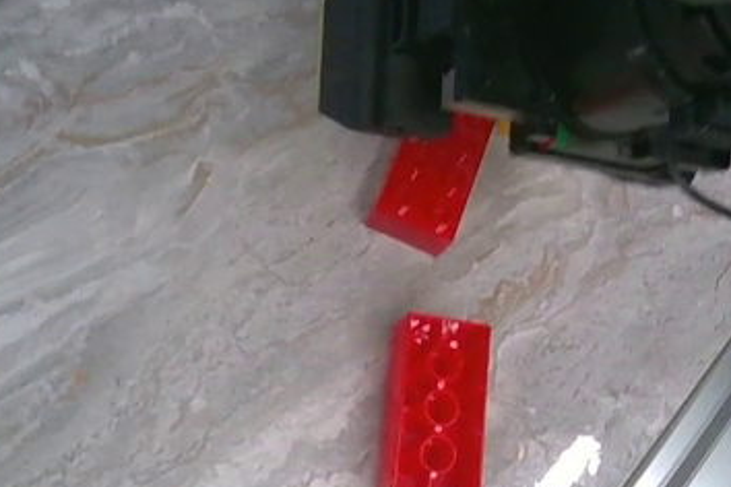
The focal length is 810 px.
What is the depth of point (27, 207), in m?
0.277
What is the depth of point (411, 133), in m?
0.225
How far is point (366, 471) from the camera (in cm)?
28.9
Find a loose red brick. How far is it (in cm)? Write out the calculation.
Pixel: (436, 407)
Opposite edges: (384, 404), (487, 411)
Apparent span = √((487 - 384)² + (411 - 404)²) = 103 px
Real span ≈ 3.6 cm
Distance from the camera = focal length · real span / apparent span = 810 · 3.6 / 103 = 28.3 cm
